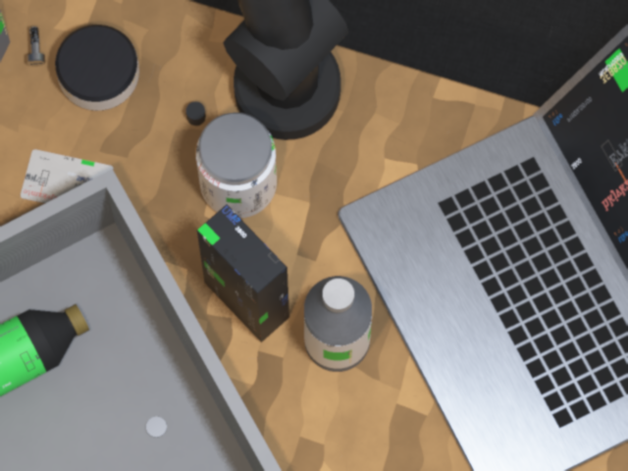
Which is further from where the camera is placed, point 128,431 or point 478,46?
point 478,46

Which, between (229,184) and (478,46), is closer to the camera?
(229,184)

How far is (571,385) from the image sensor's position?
2665mm

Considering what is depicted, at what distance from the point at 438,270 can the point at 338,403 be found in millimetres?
170

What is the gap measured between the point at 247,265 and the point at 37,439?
307mm

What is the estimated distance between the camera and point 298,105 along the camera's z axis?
272.4 cm

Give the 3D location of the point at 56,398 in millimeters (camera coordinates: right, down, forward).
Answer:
(-258, 164, 2672)

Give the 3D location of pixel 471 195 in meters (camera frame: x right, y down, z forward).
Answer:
(0.161, -0.041, 2.723)

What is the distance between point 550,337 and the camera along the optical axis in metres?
2.681

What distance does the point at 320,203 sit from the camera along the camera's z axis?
2.734 metres

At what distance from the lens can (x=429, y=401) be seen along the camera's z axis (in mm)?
2674

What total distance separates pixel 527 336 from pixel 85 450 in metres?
0.456

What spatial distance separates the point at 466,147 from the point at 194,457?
1.391 feet

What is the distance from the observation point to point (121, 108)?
2.765 m

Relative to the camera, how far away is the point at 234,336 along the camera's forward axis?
2.694m

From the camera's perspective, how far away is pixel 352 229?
2.714 metres

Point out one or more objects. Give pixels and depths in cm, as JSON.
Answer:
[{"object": "card", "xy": [57, 175], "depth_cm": 274.3}, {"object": "bottle", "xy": [35, 343], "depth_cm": 262.5}]
